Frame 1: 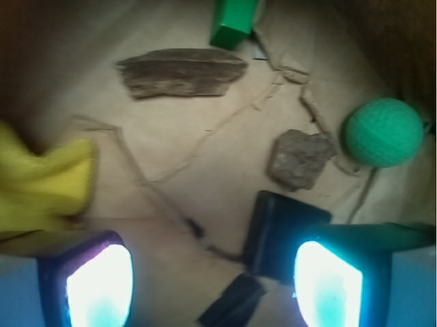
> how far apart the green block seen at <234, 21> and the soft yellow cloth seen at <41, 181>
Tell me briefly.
approx 4.7 inches
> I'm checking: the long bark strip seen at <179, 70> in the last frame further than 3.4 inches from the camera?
yes
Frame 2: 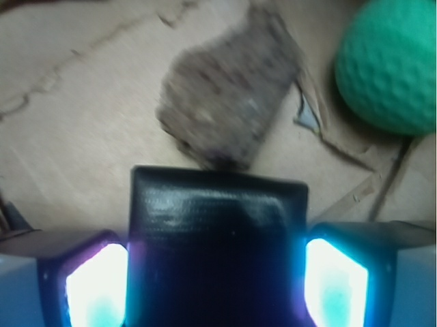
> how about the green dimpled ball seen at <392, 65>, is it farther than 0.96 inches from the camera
yes
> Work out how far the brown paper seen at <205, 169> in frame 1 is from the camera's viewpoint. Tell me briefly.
Looks like 5.3 inches.
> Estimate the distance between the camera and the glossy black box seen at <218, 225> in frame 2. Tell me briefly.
Estimated at 2.2 inches.
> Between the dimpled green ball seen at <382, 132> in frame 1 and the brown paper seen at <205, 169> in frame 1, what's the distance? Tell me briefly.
My estimate is 3.8 inches.
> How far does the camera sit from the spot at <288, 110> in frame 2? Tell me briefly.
That's 2.9 inches.
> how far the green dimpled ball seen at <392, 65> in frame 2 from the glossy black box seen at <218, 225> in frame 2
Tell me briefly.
approx 2.1 inches
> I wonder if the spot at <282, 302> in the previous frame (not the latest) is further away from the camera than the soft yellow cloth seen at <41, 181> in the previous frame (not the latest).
yes
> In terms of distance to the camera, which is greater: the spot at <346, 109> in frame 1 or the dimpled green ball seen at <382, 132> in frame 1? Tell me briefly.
The spot at <346, 109> in frame 1 sits farther back.
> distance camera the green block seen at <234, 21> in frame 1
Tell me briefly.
I'd say 4.1 inches.
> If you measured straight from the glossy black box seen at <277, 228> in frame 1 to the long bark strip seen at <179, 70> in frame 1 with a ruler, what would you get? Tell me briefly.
Just about 3.9 inches.
